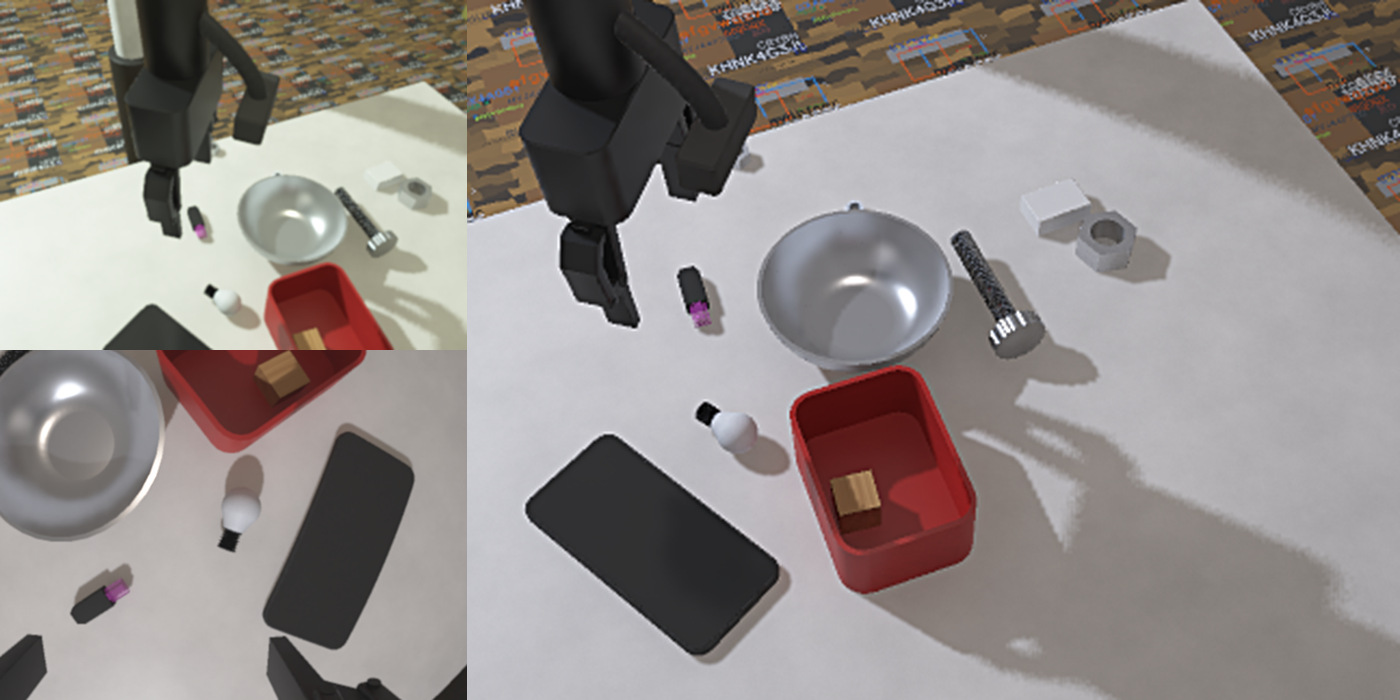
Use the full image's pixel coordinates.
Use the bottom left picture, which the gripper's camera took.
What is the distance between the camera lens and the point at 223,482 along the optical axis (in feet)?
0.793

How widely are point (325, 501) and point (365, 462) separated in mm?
45

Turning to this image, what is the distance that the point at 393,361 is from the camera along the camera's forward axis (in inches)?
9.88

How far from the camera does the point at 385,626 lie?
266 mm

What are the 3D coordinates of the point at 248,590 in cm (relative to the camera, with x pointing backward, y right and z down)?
(-25.0, 1.1, 4.8)

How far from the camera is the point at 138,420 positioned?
21.8cm

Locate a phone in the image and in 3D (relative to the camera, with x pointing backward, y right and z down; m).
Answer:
(341, 544), at (-0.247, 0.080, 0.014)

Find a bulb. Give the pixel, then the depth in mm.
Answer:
(237, 515), 219 mm

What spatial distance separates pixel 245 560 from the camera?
24.8 centimetres

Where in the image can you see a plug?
[99, 602]

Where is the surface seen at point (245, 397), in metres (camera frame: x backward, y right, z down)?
(-0.236, 0.011, -0.091)

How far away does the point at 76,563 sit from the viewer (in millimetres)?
234

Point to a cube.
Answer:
(280, 379)

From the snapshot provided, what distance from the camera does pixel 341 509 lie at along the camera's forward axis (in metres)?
0.245

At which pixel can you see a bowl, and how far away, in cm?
(69, 439), 22.3 cm

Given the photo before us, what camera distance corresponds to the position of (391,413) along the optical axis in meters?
0.253

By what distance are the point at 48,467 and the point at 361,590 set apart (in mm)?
254
